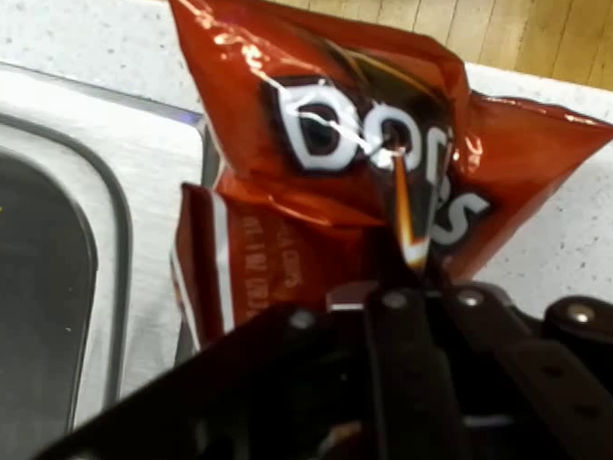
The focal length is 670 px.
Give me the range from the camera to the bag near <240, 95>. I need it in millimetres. ~150 millimetres
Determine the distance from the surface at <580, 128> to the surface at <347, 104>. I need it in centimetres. ~6.0 centimetres
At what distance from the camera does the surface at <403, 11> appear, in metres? ~1.088 metres
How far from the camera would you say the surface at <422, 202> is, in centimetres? ~14.8 centimetres
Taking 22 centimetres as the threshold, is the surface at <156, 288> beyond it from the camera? yes
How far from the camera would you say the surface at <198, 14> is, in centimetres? ~14.8 centimetres
